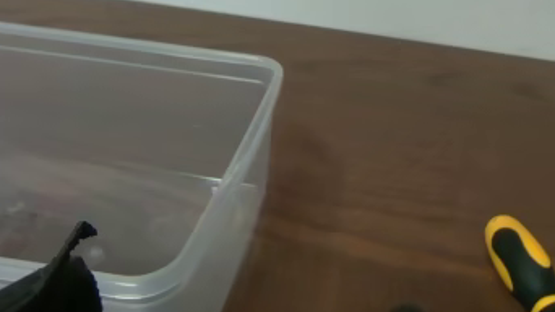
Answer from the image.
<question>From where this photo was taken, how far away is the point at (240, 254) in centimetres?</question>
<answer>33.0 cm</answer>
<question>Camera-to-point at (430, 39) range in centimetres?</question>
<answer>57.8 cm</answer>
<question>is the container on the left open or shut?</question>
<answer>open</answer>
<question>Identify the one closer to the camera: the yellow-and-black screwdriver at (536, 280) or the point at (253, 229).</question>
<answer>The yellow-and-black screwdriver at (536, 280)</answer>
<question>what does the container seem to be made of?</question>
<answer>it looks like it's made of clear plastic.</answer>
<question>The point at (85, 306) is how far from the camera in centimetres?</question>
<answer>10.0 cm</answer>
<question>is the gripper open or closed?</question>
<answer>looks open, but it's hard to be sure</answer>
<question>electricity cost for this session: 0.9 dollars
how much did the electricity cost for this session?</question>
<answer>it cost 0.9 dollars.</answer>
